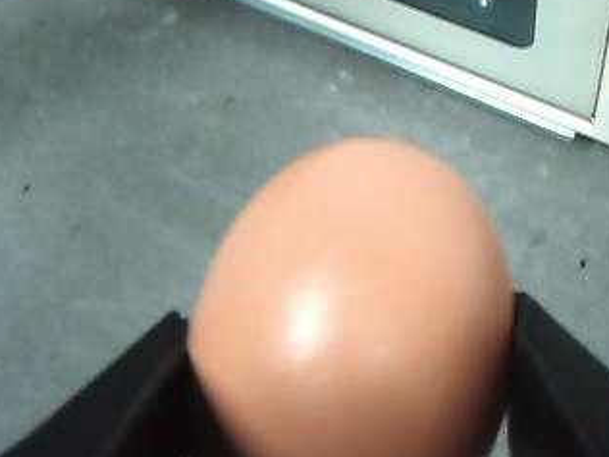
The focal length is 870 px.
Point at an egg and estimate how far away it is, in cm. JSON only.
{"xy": [351, 322], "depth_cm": 9.7}
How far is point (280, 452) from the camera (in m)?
0.097
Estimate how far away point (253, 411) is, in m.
0.098
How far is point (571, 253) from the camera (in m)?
0.426
